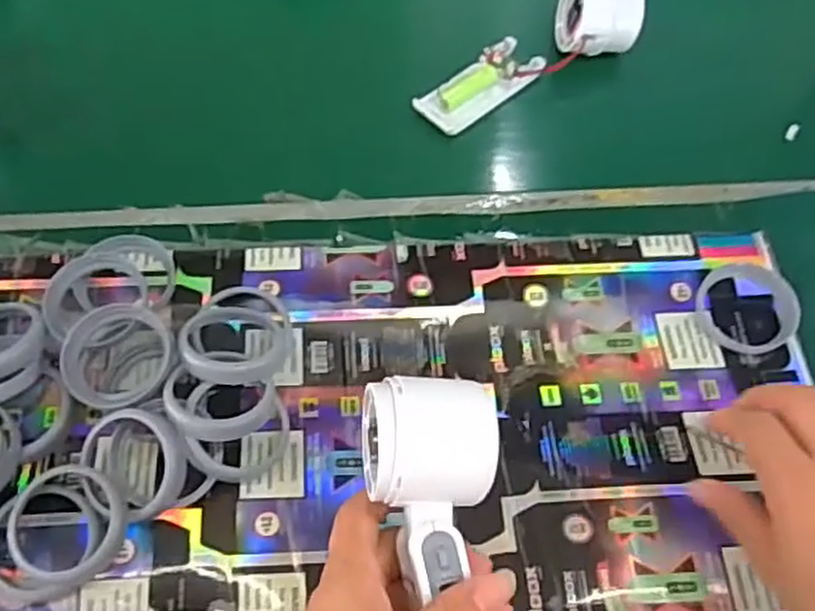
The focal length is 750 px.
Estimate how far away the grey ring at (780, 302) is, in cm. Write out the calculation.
Edges: (694, 309), (801, 309)
Real size ~ 6.6 cm
Size in pixels = 801 - 694 = 107 px
Depth = focal length * real size / size in pixels = 750 * 6.6 / 107 = 46.3 cm
